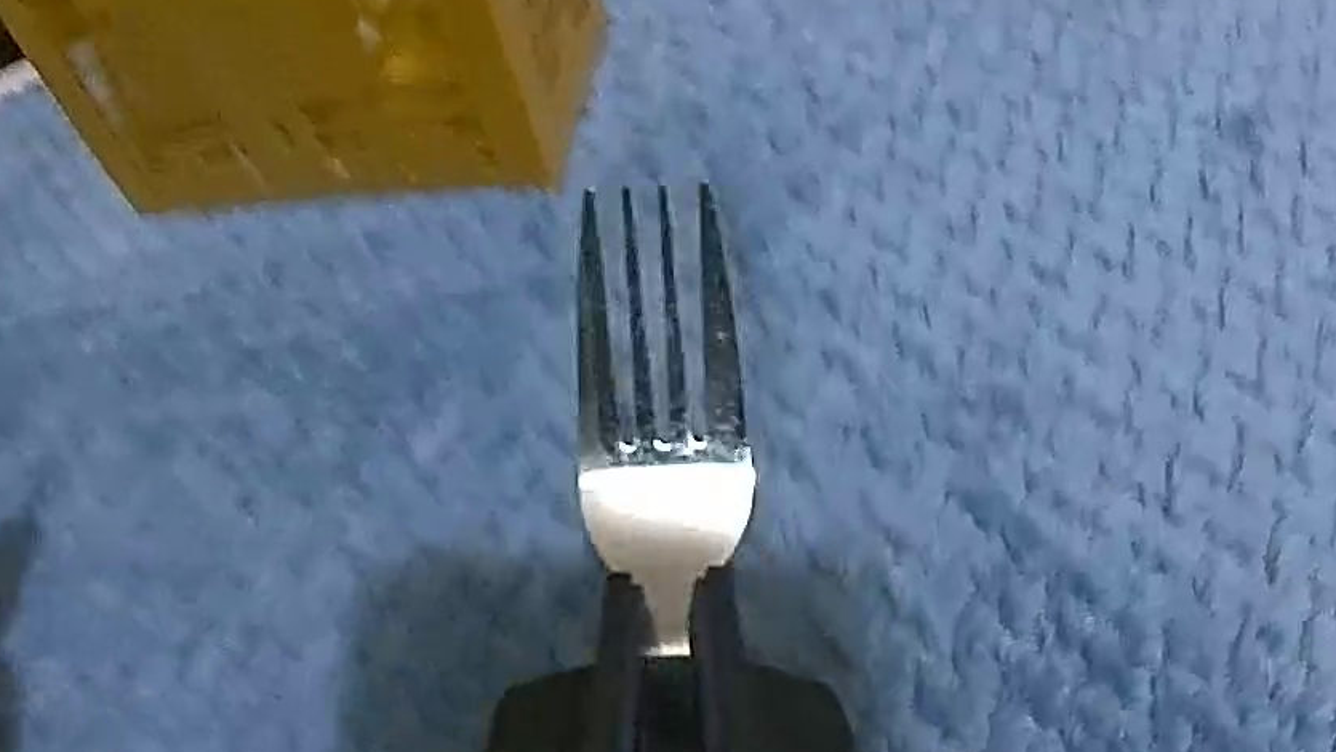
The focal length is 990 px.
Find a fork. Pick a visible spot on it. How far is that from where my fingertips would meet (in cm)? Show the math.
Where the fingertips would meet: pixel (669, 613), depth ≈ 12.9 cm
Fork: pixel (661, 471), depth ≈ 13.8 cm
Forward = object depth - fingertip depth = 13.8 - 12.9 = 0.9 cm
Right of the fingertips ≈ -0.1 cm
Down from the fingertips ≈ -1.8 cm
Total distance = sqrt(forward^2 + right^2 + down^2) = sqrt(0.9^2 + (-0.1)^2 + (-1.8)^2) = 2.0 cm
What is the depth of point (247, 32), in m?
0.224
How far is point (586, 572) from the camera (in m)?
0.183
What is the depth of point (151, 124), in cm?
25.5
